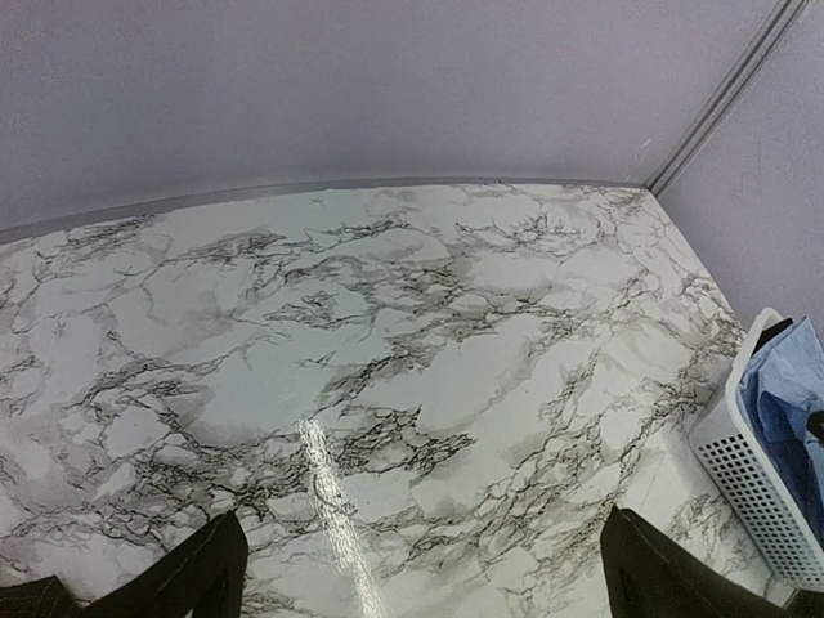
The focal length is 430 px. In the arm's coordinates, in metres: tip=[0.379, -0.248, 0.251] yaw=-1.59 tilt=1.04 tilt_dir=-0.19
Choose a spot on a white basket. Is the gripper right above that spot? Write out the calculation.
White basket: at (725, 444)
Going straight down, the gripper lands at: (334, 561)
Error right in the picture ≈ 0.375 m
Error up in the picture ≈ 0.081 m
Picture right, in the arm's axes = (cos(yaw), sin(yaw)) = (cos(-1.59), sin(-1.59)) = (-0.019, -1.000)
Picture up, in the arm's axes = (-sin(yaw), cos(yaw)) = (1.000, -0.019)
Move = error right · picture right + error up · picture up = 0.375 · (-0.019, -1.000) + 0.081 · (1.000, -0.019) = (0.074, -0.377) m
Goal = tip + move = (0.379, -0.248) + (0.074, -0.377) = (0.453, -0.625) m
Length of the move = √(0.074² + (-0.377)²) = 0.384 m
Lined up (within 0.02 m)? 0.384 ≥ 0.02, so no
